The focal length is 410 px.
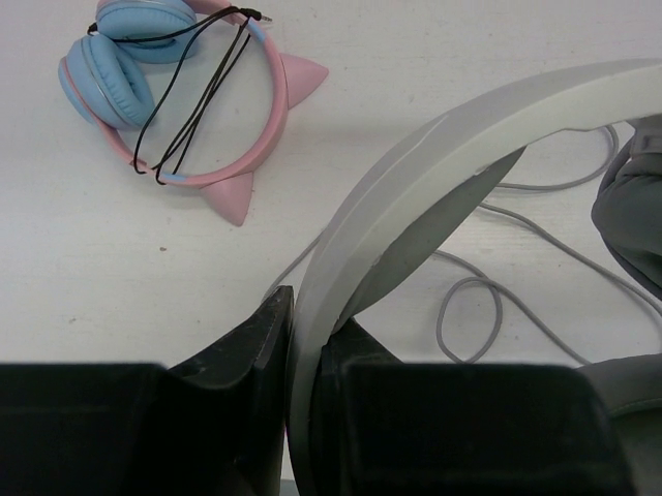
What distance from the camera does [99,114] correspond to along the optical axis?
0.354 metres

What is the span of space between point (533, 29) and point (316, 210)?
257 mm

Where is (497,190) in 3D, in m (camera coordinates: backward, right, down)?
(-0.360, 0.155, -0.055)

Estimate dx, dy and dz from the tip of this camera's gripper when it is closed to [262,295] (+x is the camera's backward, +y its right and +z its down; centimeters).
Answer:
(-23.2, -5.2, 2.4)

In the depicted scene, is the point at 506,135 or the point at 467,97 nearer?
the point at 506,135

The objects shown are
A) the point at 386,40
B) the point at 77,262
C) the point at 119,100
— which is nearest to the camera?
the point at 119,100

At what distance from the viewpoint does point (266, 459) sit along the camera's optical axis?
0.280ft

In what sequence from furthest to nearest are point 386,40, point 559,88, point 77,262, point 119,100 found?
point 77,262, point 386,40, point 119,100, point 559,88

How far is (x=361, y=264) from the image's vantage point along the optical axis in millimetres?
90

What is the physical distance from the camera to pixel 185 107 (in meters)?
0.405

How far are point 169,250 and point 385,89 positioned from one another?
259 mm

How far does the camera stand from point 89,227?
412 millimetres

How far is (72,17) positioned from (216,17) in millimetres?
198

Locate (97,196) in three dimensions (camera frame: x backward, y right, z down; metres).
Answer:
(-0.413, -0.231, -0.057)

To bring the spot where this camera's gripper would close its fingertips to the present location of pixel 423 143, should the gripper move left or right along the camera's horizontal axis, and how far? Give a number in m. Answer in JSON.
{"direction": "right", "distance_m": 0.027}

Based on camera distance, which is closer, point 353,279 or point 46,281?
point 353,279

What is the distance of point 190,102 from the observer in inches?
15.91

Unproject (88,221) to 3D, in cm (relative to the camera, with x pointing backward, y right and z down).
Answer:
(-41.2, -24.0, -3.1)

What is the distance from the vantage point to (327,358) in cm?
8.4

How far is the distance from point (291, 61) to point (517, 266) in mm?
274

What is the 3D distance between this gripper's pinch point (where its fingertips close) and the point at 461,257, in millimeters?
246

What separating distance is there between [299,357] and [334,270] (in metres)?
0.023

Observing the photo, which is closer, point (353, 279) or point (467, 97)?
point (353, 279)

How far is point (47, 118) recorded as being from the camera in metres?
0.428

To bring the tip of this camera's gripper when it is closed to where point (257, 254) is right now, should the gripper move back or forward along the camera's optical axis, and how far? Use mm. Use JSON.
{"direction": "forward", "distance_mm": 236}

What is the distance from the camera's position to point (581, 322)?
0.341 metres

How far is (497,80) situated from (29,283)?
502 millimetres
